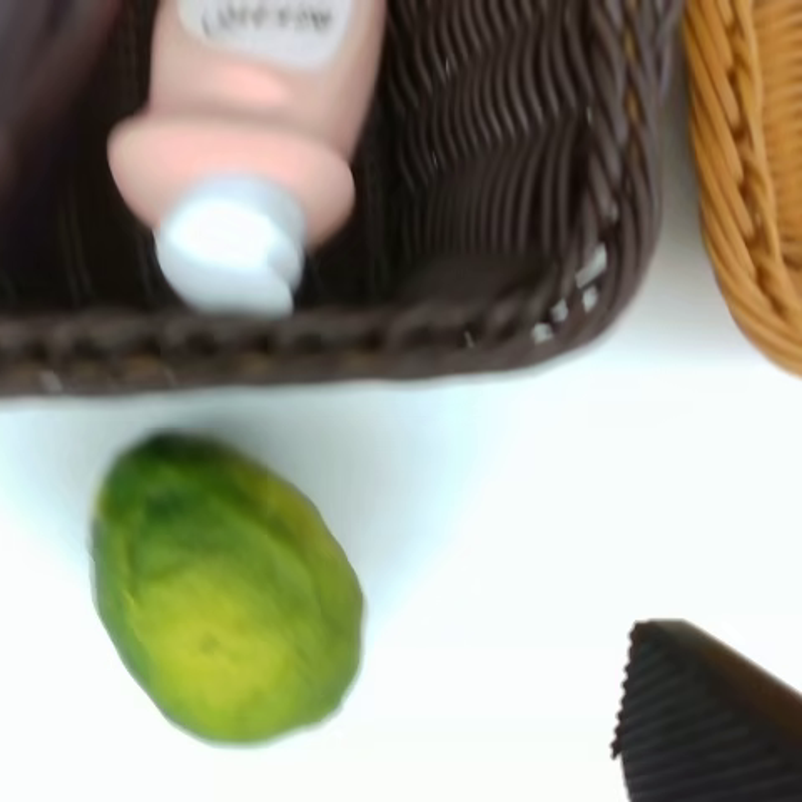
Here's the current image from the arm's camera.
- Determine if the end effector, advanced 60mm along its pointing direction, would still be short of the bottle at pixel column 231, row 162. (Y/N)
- Y
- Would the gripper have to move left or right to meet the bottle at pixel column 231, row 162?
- Left
